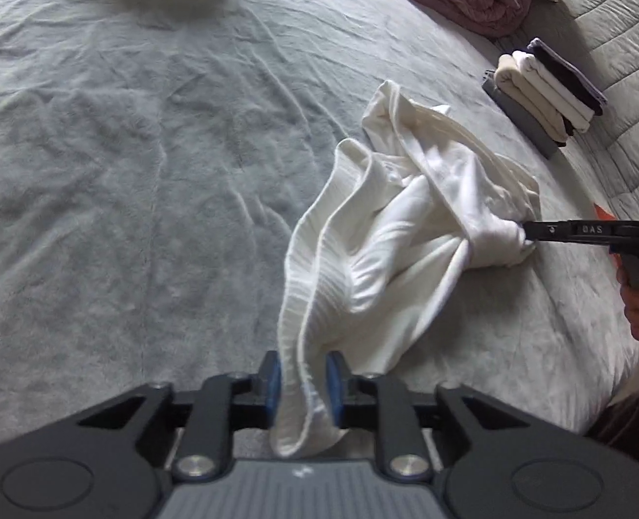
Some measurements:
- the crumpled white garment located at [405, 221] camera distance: 21 cm.
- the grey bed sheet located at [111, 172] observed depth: 18 cm.
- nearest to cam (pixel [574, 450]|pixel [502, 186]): Pixel [574, 450].
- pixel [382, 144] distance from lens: 29 cm.
